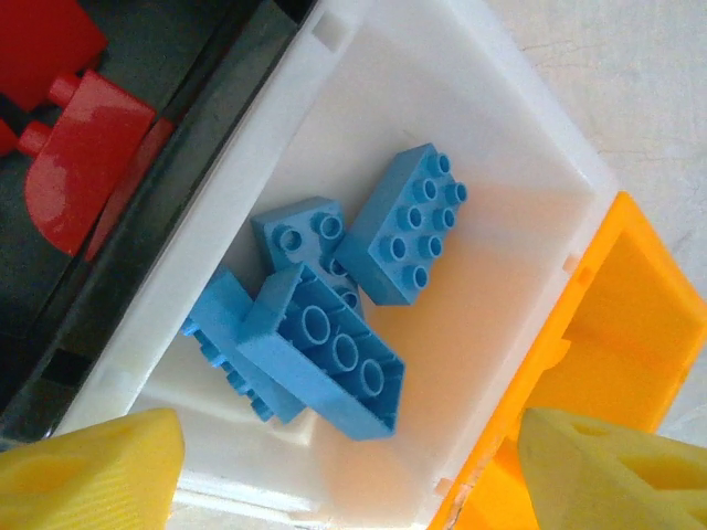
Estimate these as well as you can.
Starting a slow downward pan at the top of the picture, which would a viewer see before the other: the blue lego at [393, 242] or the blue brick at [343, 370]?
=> The blue lego.
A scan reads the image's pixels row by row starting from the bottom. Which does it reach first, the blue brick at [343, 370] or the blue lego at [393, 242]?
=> The blue brick.
